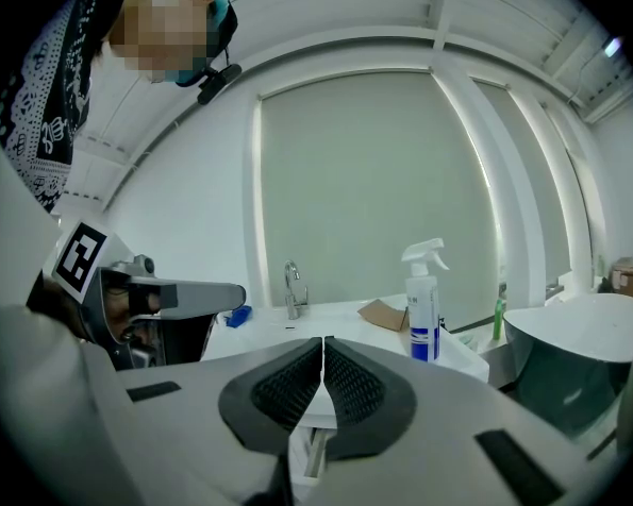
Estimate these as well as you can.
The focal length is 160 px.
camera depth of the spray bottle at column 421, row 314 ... 0.248 meters
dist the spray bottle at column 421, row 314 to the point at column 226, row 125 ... 1.617 meters
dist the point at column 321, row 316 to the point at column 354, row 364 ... 0.641 meters
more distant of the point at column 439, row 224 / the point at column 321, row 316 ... the point at column 439, row 224
